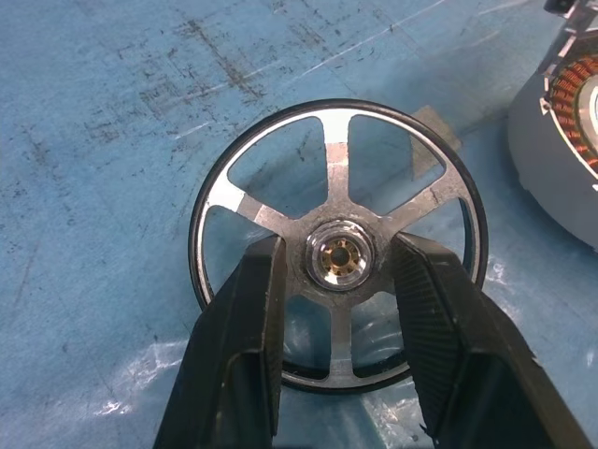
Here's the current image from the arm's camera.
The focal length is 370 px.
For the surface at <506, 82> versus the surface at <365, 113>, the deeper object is the surface at <506, 82>.
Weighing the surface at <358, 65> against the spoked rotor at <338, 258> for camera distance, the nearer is the spoked rotor at <338, 258>.
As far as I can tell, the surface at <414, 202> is 116mm from the camera.
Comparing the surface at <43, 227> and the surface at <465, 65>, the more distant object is the surface at <465, 65>.
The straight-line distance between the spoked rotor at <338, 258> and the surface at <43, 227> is 104mm.
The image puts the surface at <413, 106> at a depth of 162mm.
